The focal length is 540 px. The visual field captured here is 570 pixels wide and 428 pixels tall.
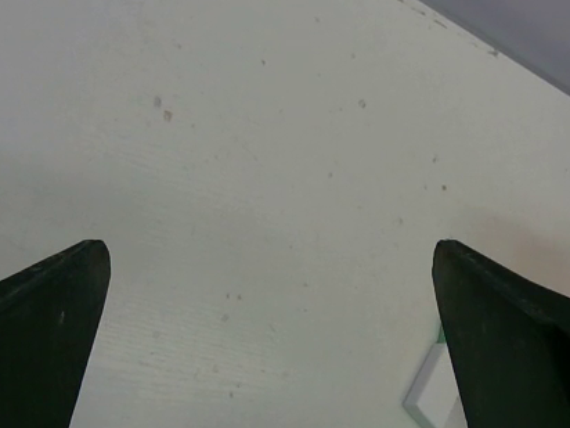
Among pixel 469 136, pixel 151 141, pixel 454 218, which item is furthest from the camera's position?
pixel 469 136

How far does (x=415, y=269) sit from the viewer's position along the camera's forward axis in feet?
1.432

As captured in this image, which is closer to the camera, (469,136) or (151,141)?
(151,141)

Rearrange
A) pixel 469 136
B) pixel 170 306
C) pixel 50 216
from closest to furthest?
1. pixel 50 216
2. pixel 170 306
3. pixel 469 136

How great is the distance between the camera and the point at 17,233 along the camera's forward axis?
28.7cm

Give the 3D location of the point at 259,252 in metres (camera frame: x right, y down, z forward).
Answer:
(-0.017, 0.026, 0.363)

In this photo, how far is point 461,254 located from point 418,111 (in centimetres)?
39.1

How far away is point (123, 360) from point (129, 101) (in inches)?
6.23

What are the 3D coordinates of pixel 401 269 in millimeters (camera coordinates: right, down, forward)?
(93, 44, 429)

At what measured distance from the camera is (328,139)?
0.425 meters

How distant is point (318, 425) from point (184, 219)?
6.19 inches

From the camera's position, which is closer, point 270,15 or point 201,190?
point 201,190

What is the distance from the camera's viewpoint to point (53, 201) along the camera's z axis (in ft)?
0.989

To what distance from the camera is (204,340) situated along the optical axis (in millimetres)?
326

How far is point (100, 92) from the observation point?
0.334 meters

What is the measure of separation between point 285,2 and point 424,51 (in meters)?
0.162

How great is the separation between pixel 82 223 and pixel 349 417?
21.3 centimetres

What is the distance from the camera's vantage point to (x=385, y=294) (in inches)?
16.24

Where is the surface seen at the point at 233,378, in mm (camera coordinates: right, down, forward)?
(-31, 98, 328)

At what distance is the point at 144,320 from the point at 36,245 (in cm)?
7.1

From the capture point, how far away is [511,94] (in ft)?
1.940

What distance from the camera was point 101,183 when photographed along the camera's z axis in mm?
319

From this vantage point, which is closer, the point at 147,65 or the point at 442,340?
the point at 147,65
